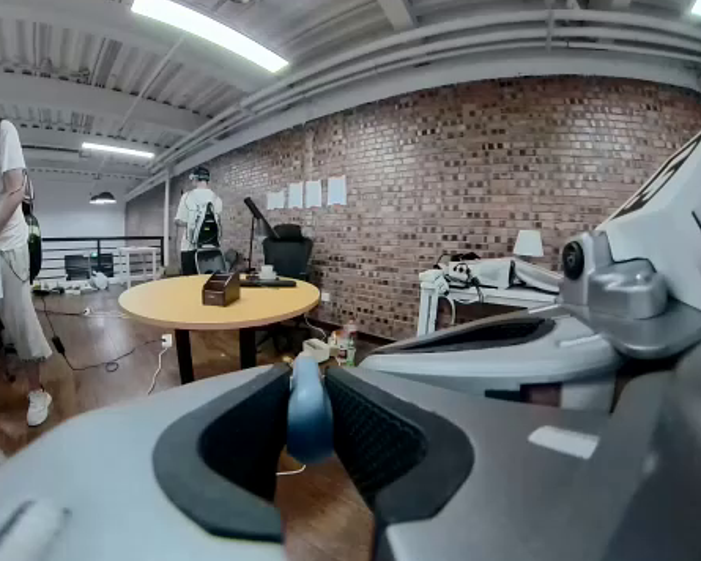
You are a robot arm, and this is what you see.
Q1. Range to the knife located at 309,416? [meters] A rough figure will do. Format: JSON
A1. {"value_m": 0.1}

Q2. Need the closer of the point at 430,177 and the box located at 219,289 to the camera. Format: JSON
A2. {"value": "box located at 219,289"}

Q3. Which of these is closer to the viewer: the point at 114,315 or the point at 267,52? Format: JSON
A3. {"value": "point at 267,52"}

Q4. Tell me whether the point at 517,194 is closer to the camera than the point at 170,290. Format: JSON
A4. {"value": false}

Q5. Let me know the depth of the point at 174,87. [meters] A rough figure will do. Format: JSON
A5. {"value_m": 1.9}

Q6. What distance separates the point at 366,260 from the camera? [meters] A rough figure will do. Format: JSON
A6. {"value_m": 2.3}

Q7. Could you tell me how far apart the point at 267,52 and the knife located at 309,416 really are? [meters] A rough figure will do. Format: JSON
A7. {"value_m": 2.1}

